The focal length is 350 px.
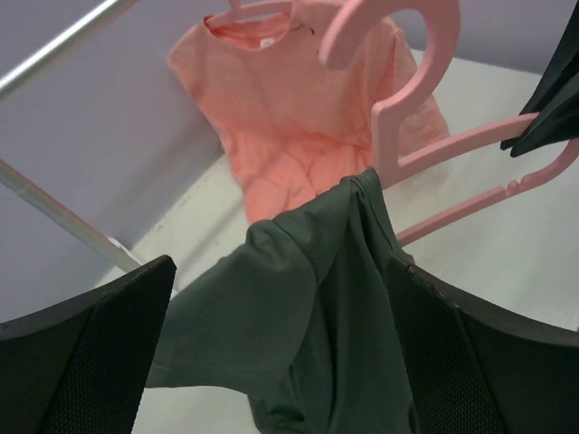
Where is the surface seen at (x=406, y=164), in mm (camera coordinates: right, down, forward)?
(74, -37, 235)

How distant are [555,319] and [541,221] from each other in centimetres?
15.1

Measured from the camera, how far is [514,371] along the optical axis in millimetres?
68

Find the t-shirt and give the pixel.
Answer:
(308, 307)

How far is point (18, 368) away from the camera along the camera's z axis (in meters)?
0.072

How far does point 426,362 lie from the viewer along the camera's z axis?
0.104 meters

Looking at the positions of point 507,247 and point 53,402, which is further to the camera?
point 507,247

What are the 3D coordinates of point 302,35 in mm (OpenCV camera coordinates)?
(10, -261, 496)

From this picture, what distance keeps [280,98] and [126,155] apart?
1.046ft

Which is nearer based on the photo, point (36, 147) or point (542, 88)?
point (542, 88)

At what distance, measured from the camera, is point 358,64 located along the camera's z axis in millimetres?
494

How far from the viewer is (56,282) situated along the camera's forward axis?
0.683m

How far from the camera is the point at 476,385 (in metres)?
0.080

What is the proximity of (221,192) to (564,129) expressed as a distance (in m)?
0.602

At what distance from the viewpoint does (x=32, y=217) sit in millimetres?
602

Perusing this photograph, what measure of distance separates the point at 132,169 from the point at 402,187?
523 millimetres

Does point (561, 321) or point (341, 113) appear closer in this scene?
point (561, 321)

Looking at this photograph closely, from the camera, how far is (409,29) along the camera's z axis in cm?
84.2
